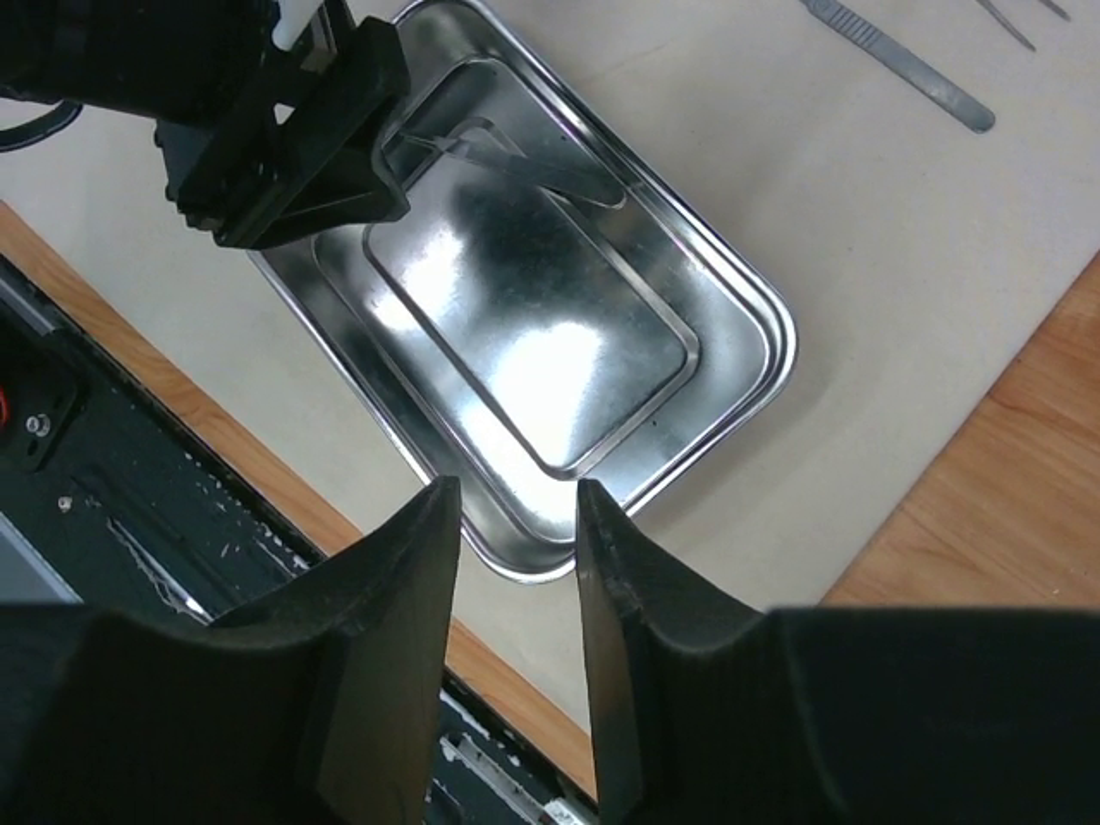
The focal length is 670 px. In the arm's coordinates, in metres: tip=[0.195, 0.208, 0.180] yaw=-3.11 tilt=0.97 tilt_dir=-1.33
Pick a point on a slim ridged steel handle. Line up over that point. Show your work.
Slim ridged steel handle: at (861, 33)
Spot straight below the gripper: (634, 475)
Offset right in the image ≈ 0.101 m
Offset up in the image ≈ 0.189 m
Image right, in the arm's axes = (cos(yaw), sin(yaw)) = (cos(-3.11), sin(-3.11)) = (-1.000, -0.032)
Image up, in the arm's axes = (-sin(yaw), cos(yaw)) = (0.032, -1.000)
Move = offset right × image right + offset up × image up = 0.101 × (-1.000, -0.032) + 0.189 × (0.032, -1.000) = (-0.095, -0.192) m
New position = tip + move = (0.195, 0.208) + (-0.095, -0.192) = (0.100, 0.016) m
Distance to move = √((-0.095)² + (-0.192)²) = 0.214 m
Lined up to begin with (within 0.02 m)? 0.214 ≥ 0.02, so no
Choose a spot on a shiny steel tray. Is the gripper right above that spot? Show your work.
Shiny steel tray: at (537, 339)
Spot straight below the gripper: (634, 475)
Offset right in the image ≈ -0.046 m
Offset up in the image ≈ 0.064 m
Image right, in the arm's axes = (cos(yaw), sin(yaw)) = (cos(-3.11), sin(-3.11)) = (-1.000, -0.032)
Image up, in the arm's axes = (-sin(yaw), cos(yaw)) = (0.032, -1.000)
Move = offset right × image right + offset up × image up = -0.046 × (-1.000, -0.032) + 0.064 × (0.032, -1.000) = (0.048, -0.063) m
New position = tip + move = (0.195, 0.208) + (0.048, -0.063) = (0.243, 0.145) m
Distance to move = √(0.048² + (-0.063)²) = 0.079 m
Lined up (within 0.02 m)? 0.079 ≥ 0.02, so no
